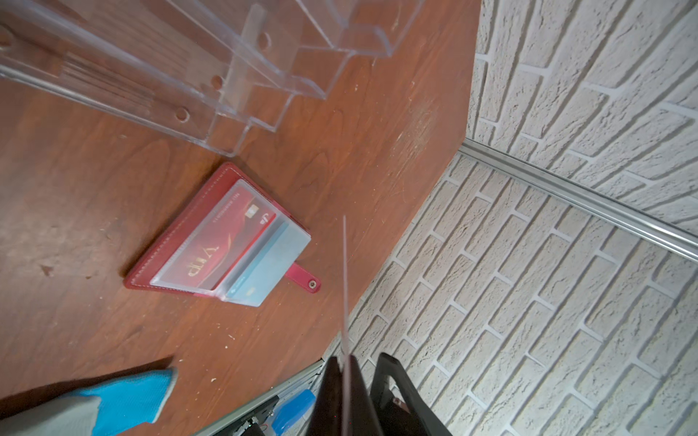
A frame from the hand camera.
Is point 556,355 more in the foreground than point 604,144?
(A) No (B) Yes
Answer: (A) No
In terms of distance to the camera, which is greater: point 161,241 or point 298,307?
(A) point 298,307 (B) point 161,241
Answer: (A) point 298,307
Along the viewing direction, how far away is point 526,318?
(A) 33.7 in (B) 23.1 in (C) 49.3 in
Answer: (B) 23.1 in
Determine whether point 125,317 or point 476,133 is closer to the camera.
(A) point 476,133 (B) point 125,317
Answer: (B) point 125,317
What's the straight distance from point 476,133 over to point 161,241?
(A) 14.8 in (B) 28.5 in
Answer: (B) 28.5 in
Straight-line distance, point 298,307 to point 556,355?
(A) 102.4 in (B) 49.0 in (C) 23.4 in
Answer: (C) 23.4 in
